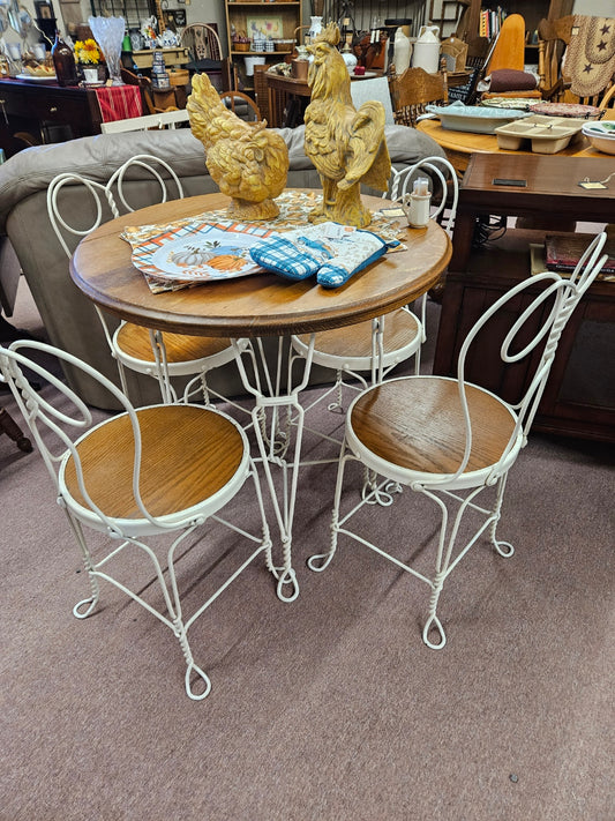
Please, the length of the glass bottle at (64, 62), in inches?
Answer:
10.2 inches
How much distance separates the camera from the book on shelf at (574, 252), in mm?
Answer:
1500 millimetres
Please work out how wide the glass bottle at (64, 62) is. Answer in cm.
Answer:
10.3 centimetres
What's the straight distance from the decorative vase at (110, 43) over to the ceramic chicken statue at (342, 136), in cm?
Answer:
248.7 centimetres
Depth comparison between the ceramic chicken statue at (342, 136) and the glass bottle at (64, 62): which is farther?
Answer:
The glass bottle
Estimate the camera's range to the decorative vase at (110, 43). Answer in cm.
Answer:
306.3 centimetres
